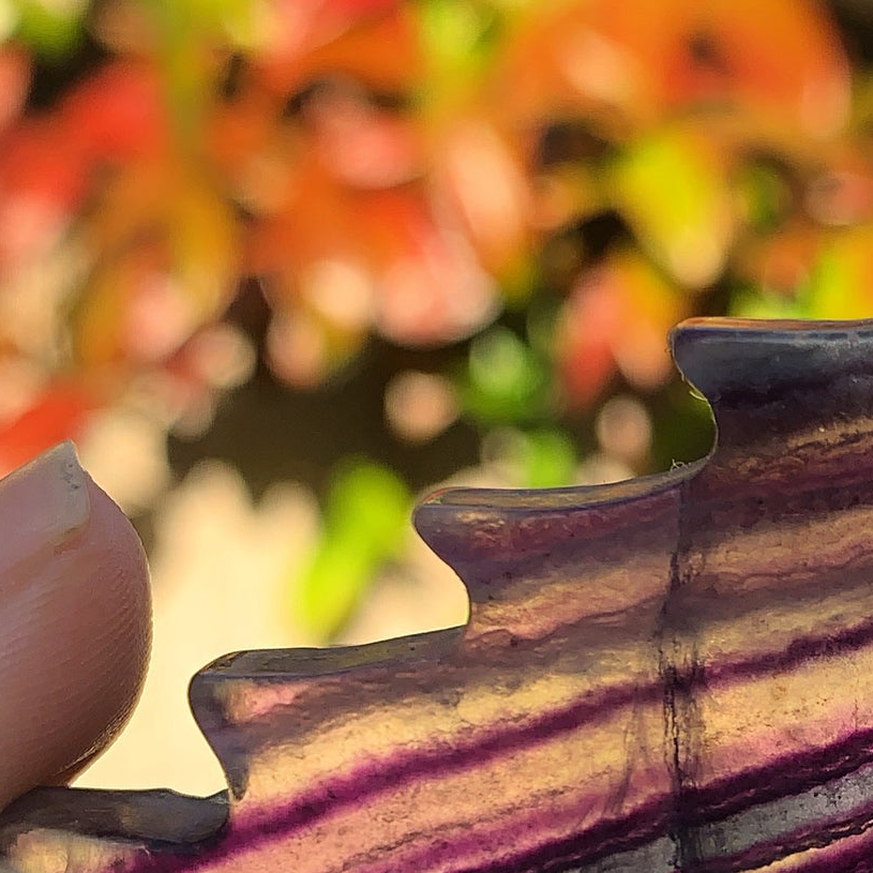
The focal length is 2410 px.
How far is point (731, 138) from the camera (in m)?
0.561
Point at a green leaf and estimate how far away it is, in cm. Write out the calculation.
Location: (352, 543)
Endpoints: (315, 633), (384, 466)
Span in the image = sqrt((384 - 315)^2 + (633 - 466)^2) = 181 px
True span: about 4.5 cm
Distance = focal length * true span / span in the image = 2410 * 4.5 / 181 = 59.9 cm
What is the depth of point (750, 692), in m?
0.329
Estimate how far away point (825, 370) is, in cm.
31.7
